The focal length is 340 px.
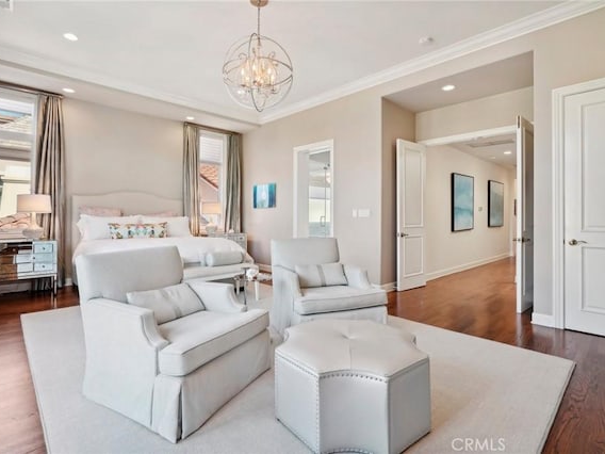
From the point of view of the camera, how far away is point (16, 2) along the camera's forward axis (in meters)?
3.09

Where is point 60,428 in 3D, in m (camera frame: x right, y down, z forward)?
(-1.23, 1.02, 1.66)

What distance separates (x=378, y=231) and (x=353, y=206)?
61 centimetres

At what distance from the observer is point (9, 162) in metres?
4.61

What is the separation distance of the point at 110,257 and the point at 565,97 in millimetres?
4232

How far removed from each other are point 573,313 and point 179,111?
6093 mm

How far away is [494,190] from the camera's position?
871cm

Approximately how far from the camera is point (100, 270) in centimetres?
204

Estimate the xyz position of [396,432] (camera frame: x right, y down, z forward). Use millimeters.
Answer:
(418, 916, 1512)

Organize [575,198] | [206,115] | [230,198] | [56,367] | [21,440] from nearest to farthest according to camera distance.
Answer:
[21,440] < [56,367] < [575,198] < [206,115] < [230,198]

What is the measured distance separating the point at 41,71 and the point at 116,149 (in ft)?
5.22

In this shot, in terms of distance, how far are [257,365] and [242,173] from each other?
5.61 metres

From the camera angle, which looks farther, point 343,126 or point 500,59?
point 343,126

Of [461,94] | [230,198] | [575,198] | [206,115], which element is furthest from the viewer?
[230,198]

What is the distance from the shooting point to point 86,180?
17.3 ft

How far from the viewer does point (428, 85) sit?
175 inches

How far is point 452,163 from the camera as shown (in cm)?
683

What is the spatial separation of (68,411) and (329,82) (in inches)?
191

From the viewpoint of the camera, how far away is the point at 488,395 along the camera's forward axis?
6.80 feet

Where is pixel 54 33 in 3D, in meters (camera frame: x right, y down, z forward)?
(-2.72, -2.12, 3.57)

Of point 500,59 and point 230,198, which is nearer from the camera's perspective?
point 500,59

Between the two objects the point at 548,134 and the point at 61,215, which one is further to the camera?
the point at 61,215

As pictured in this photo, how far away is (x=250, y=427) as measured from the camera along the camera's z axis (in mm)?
1721
